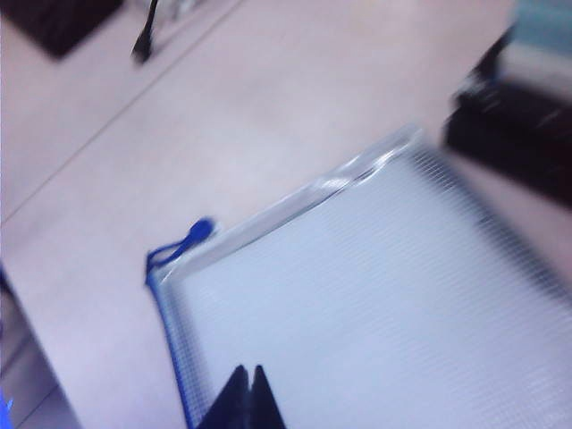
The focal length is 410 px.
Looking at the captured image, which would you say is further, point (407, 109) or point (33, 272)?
point (33, 272)

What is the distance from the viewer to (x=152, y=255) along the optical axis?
341 millimetres

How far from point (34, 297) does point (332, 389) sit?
28.4cm

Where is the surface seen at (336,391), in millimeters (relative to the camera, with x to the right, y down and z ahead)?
(27, 105, 241)

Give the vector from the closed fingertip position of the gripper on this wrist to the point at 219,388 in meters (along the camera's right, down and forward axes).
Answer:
(-0.038, 0.077, 0.170)

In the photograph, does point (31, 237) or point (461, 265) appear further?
point (31, 237)

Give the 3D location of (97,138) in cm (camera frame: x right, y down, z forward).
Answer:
(-21.2, -8.1, 44.8)

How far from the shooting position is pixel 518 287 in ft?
0.767

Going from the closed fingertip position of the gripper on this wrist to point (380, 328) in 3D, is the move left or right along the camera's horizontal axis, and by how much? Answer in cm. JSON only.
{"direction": "right", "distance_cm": 6.3}

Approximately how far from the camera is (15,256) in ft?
1.313

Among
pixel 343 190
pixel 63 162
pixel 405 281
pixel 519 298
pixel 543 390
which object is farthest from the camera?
pixel 63 162

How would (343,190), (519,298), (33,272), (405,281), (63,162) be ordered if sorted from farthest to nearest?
1. (63,162)
2. (33,272)
3. (343,190)
4. (405,281)
5. (519,298)

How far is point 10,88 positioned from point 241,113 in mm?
411

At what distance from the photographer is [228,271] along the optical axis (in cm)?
30.7

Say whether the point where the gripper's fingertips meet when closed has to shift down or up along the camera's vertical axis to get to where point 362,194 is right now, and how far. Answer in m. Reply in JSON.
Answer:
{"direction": "up", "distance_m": 0.051}

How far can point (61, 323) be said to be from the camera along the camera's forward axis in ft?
1.115

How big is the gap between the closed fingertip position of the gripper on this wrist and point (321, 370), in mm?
167

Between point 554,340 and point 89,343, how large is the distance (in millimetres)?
317

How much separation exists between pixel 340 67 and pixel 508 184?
0.184 metres

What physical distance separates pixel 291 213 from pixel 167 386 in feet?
0.492

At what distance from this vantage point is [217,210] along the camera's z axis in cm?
34.0

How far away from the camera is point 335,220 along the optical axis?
0.973 ft

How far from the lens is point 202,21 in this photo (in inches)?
19.34

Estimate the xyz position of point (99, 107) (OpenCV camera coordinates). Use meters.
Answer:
(-0.223, -0.123, 0.476)

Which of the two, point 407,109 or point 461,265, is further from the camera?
point 407,109

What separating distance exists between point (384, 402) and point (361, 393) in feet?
0.045

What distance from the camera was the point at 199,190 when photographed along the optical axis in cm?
35.8
